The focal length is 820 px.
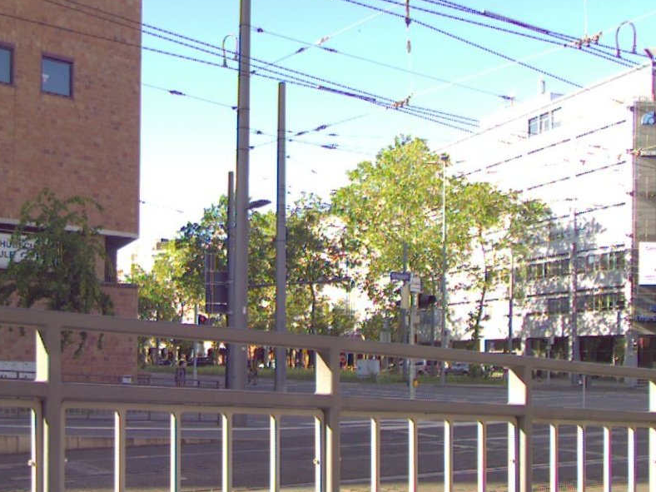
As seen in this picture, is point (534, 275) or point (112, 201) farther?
point (534, 275)

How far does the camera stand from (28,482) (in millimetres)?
8071

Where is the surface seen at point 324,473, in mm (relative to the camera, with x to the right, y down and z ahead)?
(-44, 2592, 9723)

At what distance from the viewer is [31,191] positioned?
30761 mm

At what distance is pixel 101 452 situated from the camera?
11.1 metres

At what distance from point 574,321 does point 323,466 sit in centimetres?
6958

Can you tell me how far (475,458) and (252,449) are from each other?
10.2 ft

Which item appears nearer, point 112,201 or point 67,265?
point 67,265

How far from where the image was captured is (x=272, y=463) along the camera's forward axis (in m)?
10.2

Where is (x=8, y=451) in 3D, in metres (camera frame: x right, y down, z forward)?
(-4.44, 2.73, 10.71)

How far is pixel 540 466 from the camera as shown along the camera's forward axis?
10.8 m

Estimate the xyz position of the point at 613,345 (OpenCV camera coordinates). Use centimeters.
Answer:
(1858, 657, 5886)

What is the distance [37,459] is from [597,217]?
70110 mm

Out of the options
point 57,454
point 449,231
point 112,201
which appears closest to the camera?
point 57,454

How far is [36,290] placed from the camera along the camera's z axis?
81.4ft

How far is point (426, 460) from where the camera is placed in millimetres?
11066

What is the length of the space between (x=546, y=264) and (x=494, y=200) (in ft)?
54.7

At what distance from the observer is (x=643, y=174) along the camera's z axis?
73.6 m

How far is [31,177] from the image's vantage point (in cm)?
3083

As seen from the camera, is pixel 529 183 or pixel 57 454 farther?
pixel 529 183

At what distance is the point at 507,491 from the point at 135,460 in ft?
15.8

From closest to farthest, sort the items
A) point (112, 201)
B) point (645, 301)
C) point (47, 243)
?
point (47, 243) → point (112, 201) → point (645, 301)

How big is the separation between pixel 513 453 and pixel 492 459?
3.11 ft
